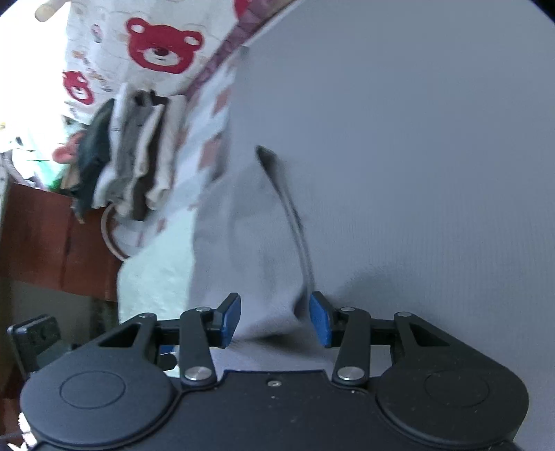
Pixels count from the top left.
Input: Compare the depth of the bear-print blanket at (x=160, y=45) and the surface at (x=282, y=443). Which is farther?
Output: The bear-print blanket at (x=160, y=45)
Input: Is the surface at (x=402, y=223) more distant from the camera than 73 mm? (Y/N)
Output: Y
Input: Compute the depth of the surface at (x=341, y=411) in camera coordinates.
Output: Roughly 44 mm
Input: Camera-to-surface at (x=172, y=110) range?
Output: Roughly 669 mm
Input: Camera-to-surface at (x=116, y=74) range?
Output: Roughly 580 mm
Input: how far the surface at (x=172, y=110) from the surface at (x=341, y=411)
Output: Roughly 825 mm
